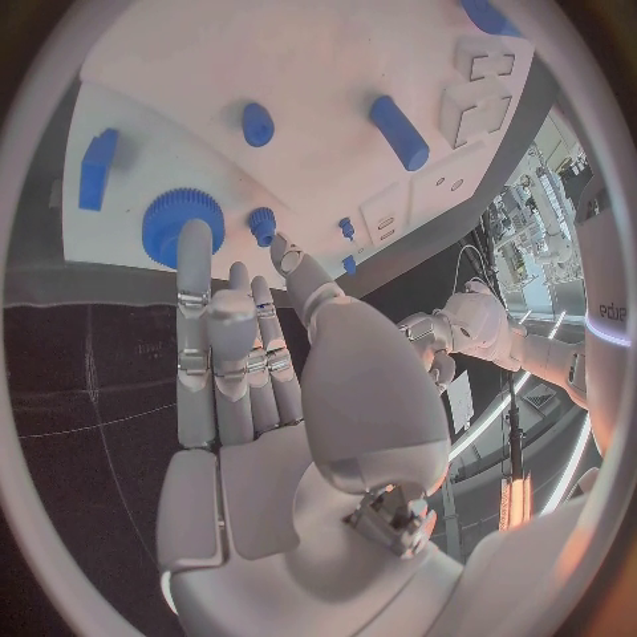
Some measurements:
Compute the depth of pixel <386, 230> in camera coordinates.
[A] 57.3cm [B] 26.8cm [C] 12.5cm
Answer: B
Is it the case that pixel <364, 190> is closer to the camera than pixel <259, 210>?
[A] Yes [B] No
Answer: B
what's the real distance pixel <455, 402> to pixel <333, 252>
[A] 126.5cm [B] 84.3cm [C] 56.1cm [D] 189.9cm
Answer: A
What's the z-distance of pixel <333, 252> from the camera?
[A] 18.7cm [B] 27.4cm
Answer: B
